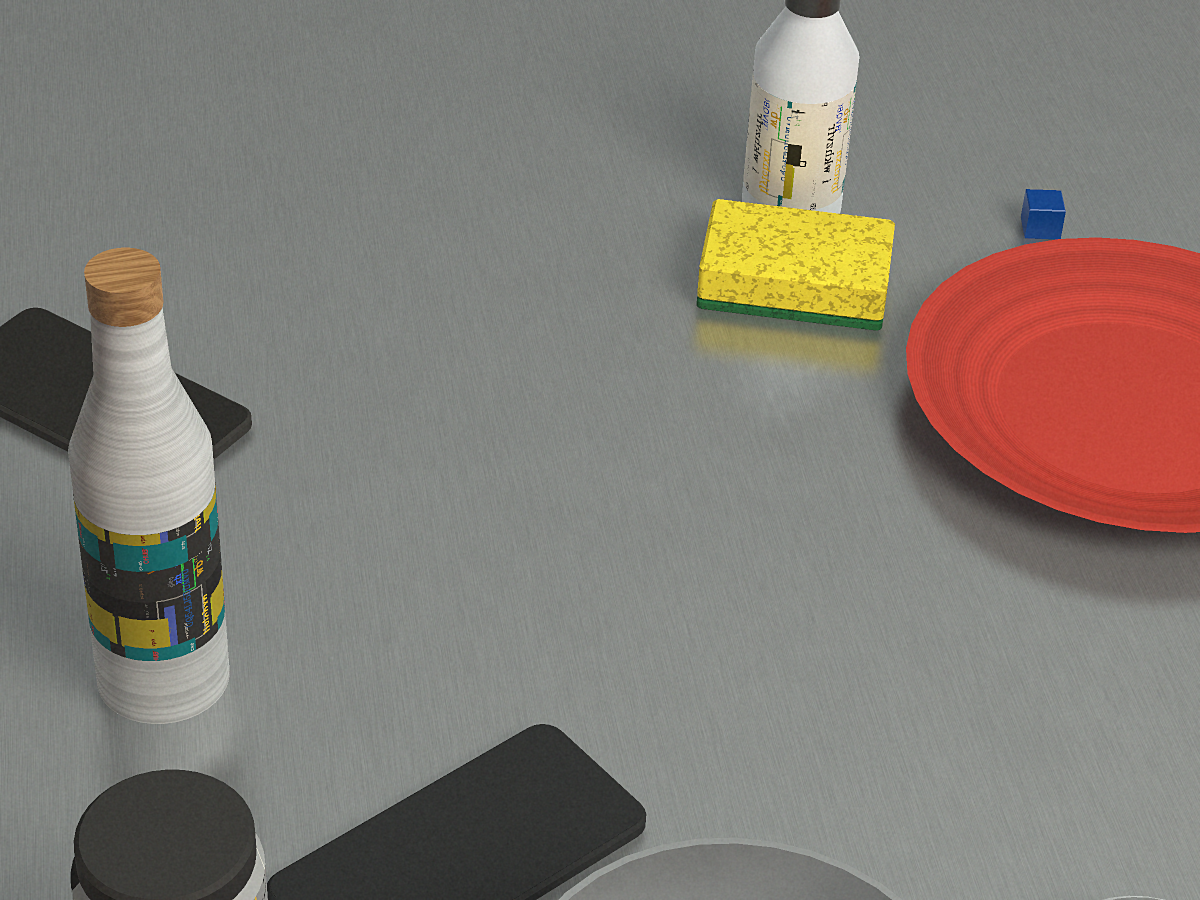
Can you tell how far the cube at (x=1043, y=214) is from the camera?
146.4 centimeters
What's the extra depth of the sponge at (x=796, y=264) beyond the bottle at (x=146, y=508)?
31.4 centimeters
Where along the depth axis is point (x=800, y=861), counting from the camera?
100.6 centimeters
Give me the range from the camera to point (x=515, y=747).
115.7 centimeters
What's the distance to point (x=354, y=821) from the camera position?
113.1 centimeters
